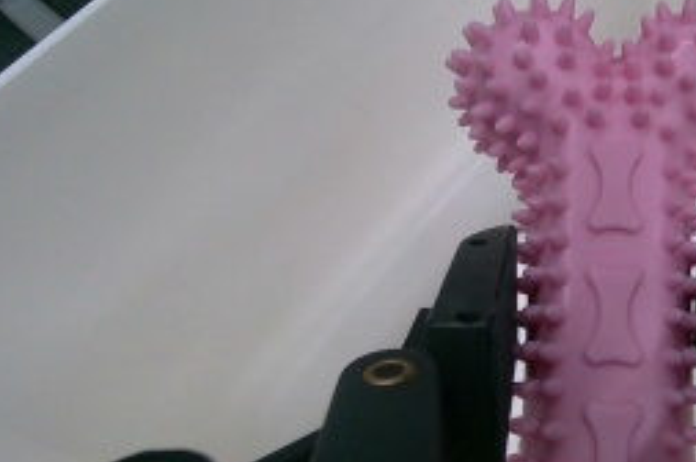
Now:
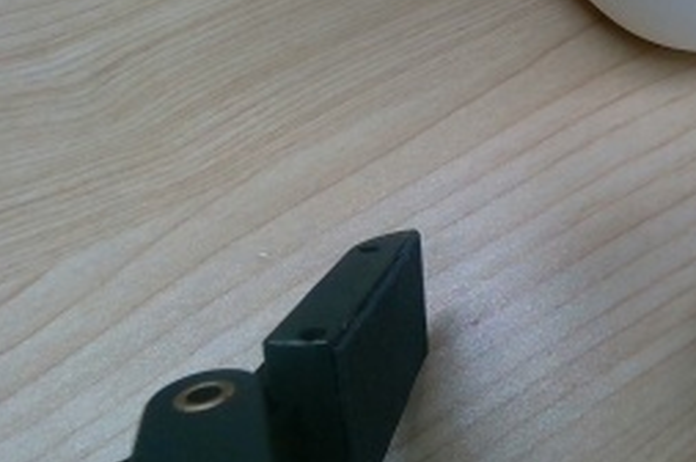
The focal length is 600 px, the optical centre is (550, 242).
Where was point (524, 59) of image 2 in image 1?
out of view
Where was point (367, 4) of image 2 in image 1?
out of view
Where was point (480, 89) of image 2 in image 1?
out of view
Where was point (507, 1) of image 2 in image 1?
out of view
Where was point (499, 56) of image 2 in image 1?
out of view
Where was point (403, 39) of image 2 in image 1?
out of view
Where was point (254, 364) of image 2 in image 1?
on the gripper
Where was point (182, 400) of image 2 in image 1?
on the gripper
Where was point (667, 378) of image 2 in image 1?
out of view
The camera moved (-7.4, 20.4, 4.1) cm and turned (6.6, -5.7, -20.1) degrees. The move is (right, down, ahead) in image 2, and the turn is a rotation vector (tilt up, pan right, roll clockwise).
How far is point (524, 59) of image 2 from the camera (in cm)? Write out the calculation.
In image 1: out of view, so can't triangulate
Depth by eye: about 14.1 cm
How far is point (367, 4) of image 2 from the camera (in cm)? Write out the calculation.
In image 1: out of view, so can't triangulate
Depth by eye: about 15.0 cm
